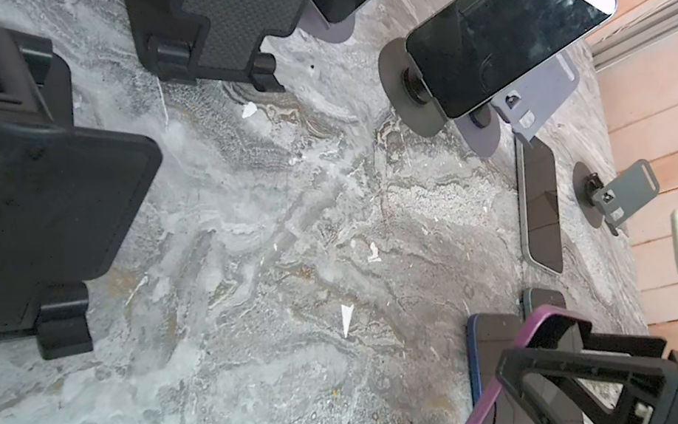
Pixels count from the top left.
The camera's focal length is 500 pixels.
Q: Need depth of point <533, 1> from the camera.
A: Looks like 332 mm.
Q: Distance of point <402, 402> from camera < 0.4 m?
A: Yes
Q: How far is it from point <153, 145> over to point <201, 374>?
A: Around 131 mm, point to point.
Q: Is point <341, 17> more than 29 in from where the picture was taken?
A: No
